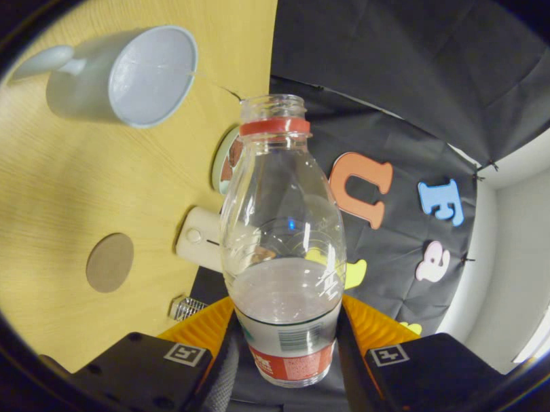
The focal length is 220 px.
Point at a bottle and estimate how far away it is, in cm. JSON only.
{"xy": [284, 239], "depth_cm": 9.0}
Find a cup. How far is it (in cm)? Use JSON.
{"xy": [136, 98], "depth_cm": 9.9}
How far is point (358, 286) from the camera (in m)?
0.88
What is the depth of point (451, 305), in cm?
102.3
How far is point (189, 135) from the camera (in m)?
0.38
